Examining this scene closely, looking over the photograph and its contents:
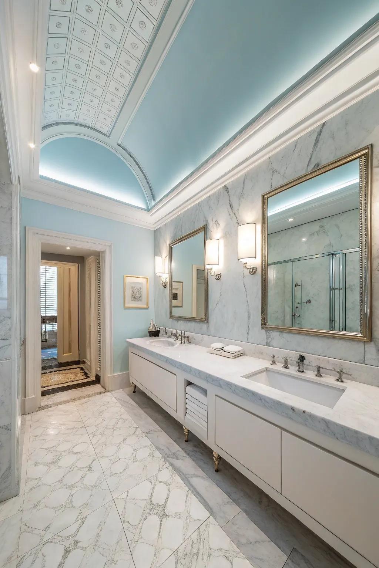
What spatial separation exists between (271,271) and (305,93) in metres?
1.25

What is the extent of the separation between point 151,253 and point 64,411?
2.45 meters

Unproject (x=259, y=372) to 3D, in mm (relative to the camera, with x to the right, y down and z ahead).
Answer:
(531, 677, 1694)

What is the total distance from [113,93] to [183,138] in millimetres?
727

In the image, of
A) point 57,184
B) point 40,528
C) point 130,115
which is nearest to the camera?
point 40,528

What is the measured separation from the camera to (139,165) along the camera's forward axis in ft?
9.69

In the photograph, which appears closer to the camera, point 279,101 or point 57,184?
point 279,101

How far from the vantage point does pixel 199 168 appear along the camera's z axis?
2.34 meters

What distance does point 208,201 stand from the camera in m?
2.65

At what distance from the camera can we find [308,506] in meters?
1.07

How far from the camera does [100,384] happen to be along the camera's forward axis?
3463 millimetres

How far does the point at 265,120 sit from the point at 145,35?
1.02 metres

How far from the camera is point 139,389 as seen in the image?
3307 mm

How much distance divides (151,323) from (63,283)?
9.06 ft

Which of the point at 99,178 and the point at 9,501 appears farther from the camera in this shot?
the point at 99,178

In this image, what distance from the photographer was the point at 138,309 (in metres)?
3.56

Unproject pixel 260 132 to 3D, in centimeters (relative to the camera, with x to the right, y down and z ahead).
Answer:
(58, -123, 180)

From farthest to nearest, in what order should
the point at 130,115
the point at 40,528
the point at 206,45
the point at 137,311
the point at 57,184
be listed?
the point at 137,311 → the point at 57,184 → the point at 130,115 → the point at 206,45 → the point at 40,528

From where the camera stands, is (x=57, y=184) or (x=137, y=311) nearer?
(x=57, y=184)

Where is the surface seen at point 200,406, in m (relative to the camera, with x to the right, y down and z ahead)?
(0.09, 0.99, 1.81)

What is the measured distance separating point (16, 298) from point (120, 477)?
5.03 ft

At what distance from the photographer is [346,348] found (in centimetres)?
146

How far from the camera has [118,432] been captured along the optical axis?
2209 mm
